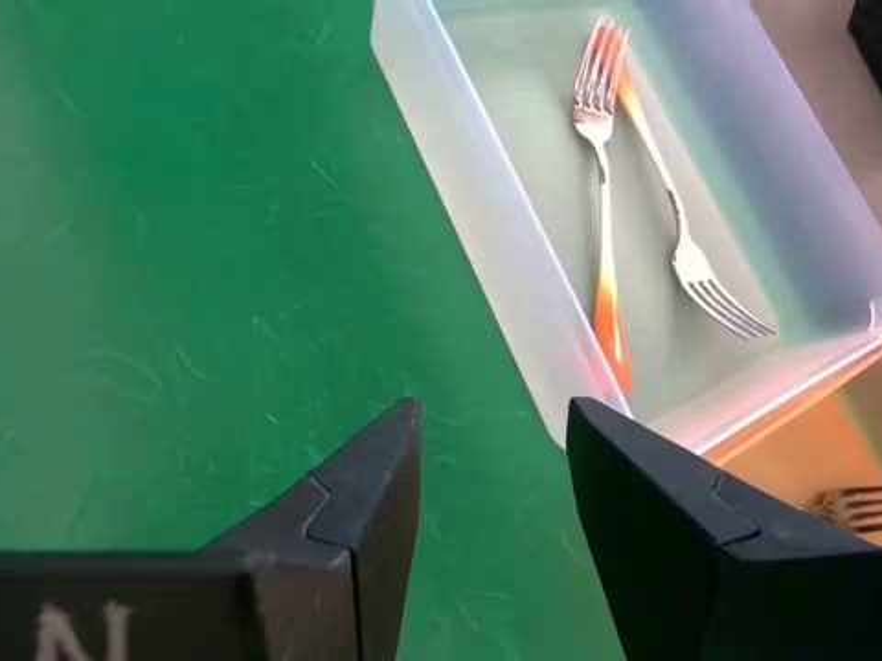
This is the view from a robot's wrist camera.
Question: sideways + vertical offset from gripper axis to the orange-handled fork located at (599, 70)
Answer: To line the gripper up with the orange-handled fork located at (599, 70) in its own frame, it should move 2.9 inches to the right and 2.9 inches up.

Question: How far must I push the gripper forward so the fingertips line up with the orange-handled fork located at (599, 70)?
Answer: The forward offset of the orange-handled fork located at (599, 70) from the gripper's fingertips along the gripper's axis is 10.9 inches.

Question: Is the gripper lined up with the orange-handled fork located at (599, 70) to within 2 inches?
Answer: no

